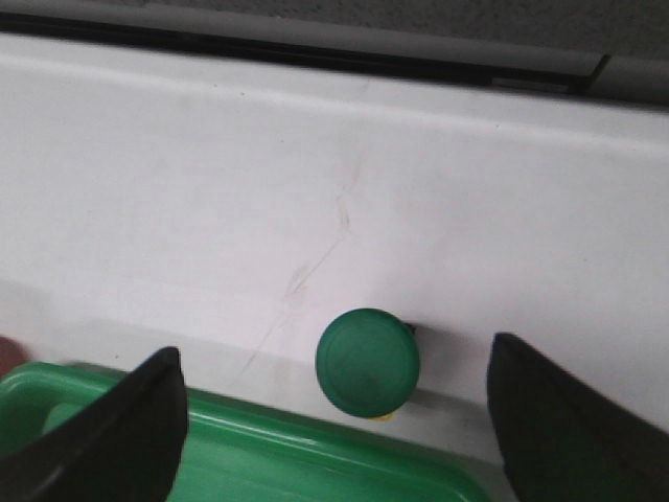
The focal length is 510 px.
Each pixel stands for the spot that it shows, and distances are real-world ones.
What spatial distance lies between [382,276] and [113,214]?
0.160 metres

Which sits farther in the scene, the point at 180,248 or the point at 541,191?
the point at 180,248

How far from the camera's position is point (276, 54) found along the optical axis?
0.308 meters

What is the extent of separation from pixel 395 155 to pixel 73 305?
198 millimetres

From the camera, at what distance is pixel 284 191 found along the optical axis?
0.289 m

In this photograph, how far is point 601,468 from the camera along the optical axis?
7.0cm

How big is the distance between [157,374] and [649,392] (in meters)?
0.236

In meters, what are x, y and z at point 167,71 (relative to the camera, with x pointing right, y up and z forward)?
(-0.100, 0.102, 0.317)

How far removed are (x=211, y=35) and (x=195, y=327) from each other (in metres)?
0.173

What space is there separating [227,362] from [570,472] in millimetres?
213

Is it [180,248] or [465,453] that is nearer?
[465,453]

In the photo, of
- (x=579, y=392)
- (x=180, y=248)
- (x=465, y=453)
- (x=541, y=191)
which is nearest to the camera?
(x=579, y=392)

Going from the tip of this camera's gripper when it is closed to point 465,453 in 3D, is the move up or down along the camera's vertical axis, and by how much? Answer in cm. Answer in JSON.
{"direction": "down", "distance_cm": 6.8}

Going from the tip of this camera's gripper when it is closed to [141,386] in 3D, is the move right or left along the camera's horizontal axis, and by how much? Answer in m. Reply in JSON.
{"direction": "left", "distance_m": 0.037}

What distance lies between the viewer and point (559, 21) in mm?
207

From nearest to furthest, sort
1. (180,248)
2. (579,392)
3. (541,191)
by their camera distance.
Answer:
(579,392)
(541,191)
(180,248)

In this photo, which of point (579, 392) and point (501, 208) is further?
point (501, 208)

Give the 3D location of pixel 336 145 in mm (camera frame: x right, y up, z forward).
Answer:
(3, 53, 291)

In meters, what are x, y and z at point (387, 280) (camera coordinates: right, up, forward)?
(0.029, -0.022, 0.270)

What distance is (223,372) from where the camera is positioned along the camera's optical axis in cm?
26.9

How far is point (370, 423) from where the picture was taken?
25.2 centimetres

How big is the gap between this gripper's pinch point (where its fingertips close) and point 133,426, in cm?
4.7

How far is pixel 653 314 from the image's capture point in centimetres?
24.9

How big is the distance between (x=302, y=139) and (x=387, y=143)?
0.159 feet

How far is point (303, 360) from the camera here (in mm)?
265

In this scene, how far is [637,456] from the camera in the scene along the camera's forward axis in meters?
0.068

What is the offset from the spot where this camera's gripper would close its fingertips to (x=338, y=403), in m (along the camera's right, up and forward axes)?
(0.000, -0.027, 0.070)
